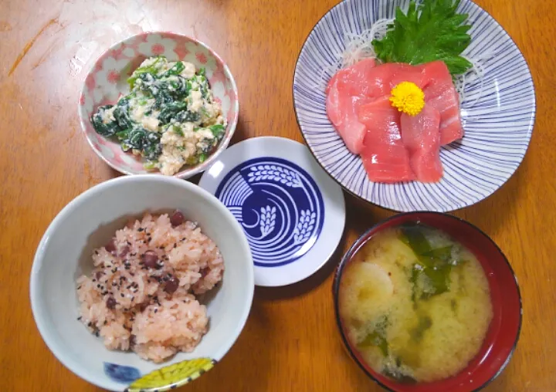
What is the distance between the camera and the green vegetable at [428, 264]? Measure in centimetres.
Approx. 45.4 centimeters
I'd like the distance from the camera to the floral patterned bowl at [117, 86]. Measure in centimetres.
Approx. 48.6 centimeters
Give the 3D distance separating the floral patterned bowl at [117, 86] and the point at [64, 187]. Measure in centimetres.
Approx. 8.0 centimeters
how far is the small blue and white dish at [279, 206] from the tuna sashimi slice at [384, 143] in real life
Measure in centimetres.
Approx. 8.7 centimeters
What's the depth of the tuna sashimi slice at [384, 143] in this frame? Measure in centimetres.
Approx. 49.1 centimeters
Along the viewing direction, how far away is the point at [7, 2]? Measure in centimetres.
Approx. 50.5 centimeters
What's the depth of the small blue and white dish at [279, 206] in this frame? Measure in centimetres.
Approx. 48.7 centimeters
